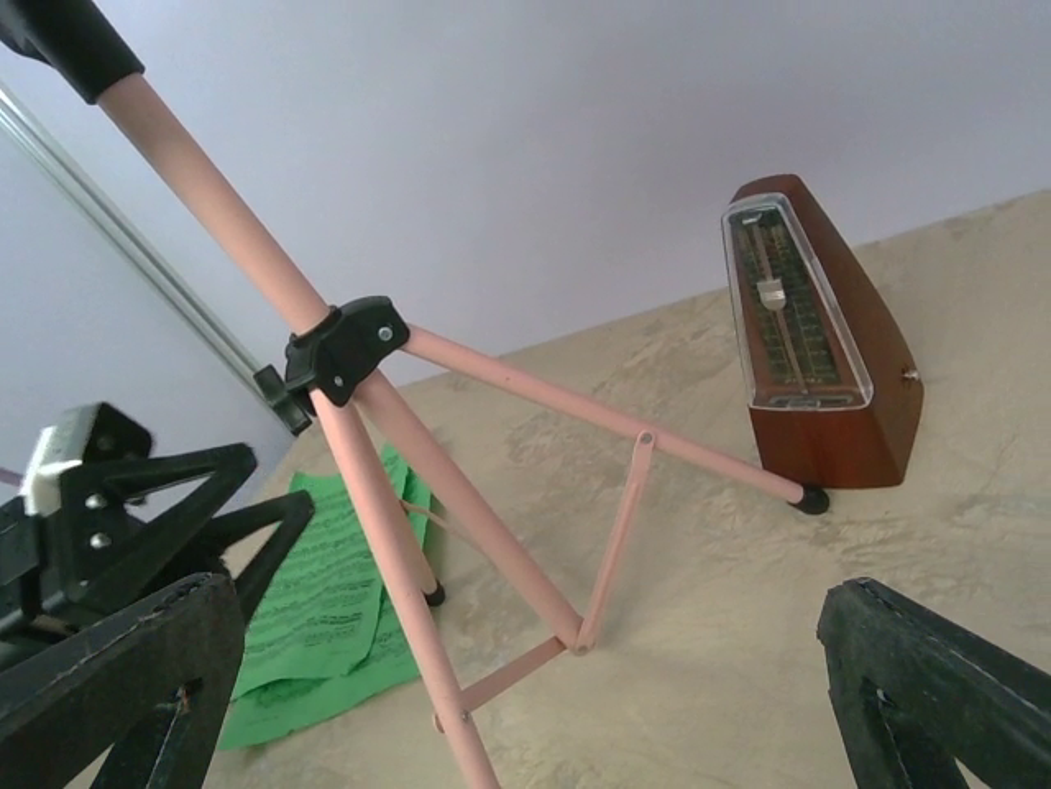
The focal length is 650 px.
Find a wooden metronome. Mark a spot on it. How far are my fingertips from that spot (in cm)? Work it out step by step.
Where the fingertips would meet: pixel (530, 615), depth ≈ 9.6 cm
Wooden metronome: pixel (830, 370), depth ≈ 39.7 cm
Ahead = object depth - fingertip depth = 39.7 - 9.6 = 30.1 cm
Right of the fingertips ≈ 18.8 cm
Down from the fingertips ≈ -4.6 cm
Total distance = sqrt(ahead^2 + right^2 + down^2) = sqrt(30.1^2 + 18.8^2 + (-4.6)^2) = 35.8 cm
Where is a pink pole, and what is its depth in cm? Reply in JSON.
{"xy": [429, 346], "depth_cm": 29.6}
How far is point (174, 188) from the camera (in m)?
0.242
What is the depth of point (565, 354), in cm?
76.8
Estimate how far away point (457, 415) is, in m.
0.789
